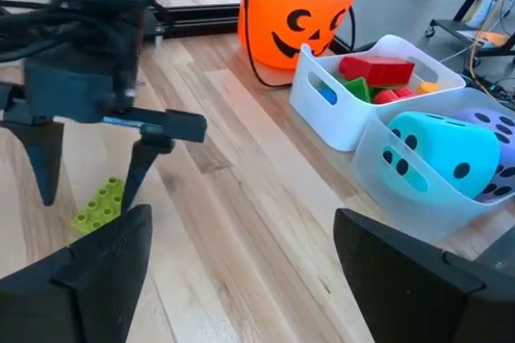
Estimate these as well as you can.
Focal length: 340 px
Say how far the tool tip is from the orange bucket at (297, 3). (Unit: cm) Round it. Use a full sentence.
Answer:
From the end effector fingertips to the orange bucket at (297, 3) it is 42 centimeters.
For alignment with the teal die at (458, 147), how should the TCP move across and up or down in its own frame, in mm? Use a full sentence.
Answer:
Aligning the claw with the teal die at (458, 147) in the tool frame takes 221 millimeters right and 43 millimeters down.
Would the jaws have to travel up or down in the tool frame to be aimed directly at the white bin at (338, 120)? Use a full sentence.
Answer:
For pointing at the white bin at (338, 120), the required vertical shift in the gripper's frame is down.
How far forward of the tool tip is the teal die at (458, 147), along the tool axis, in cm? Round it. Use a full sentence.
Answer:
Depth-wise, along the approach, the teal die at (458, 147) lies in front of the fingers by 21 centimeters.
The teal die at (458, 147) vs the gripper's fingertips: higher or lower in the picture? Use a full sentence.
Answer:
In the picture, the teal die at (458, 147) appears higher than the gripper's fingertips.
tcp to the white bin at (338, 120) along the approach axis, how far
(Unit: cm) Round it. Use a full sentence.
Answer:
Depth-wise, along the approach, the white bin at (338, 120) lies in front of the fingers by 30 centimeters.
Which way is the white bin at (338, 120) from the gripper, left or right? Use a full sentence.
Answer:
For alignment with the white bin at (338, 120), the direction of travel is right.
